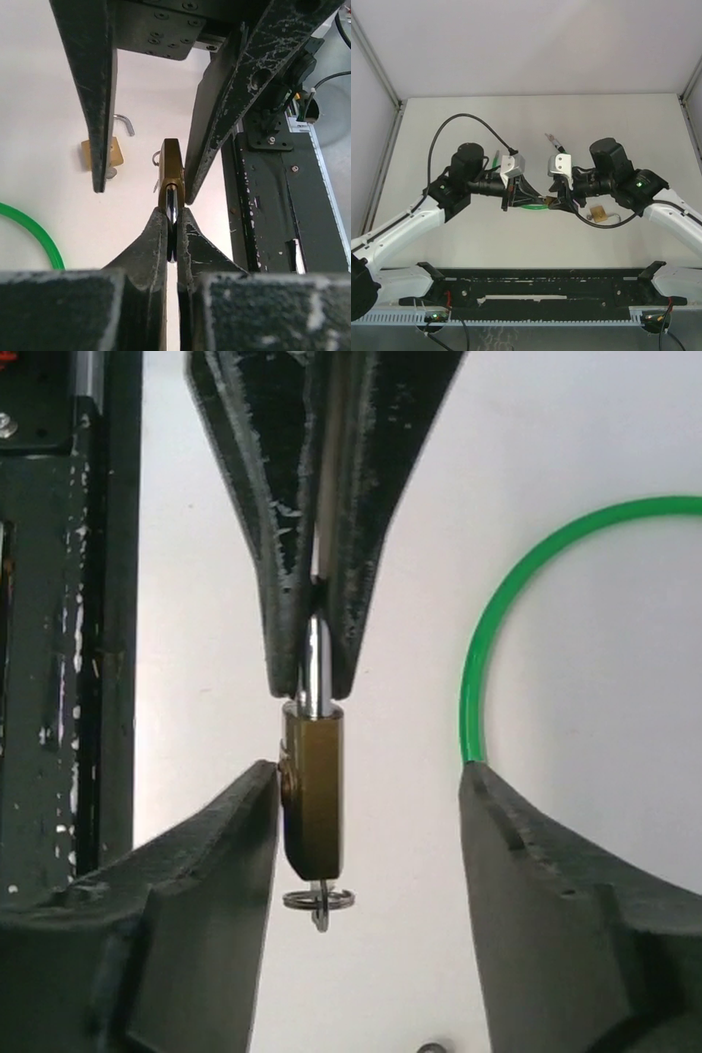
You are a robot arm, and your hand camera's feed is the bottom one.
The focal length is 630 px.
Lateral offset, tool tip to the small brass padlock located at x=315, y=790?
left 1.0 centimeters
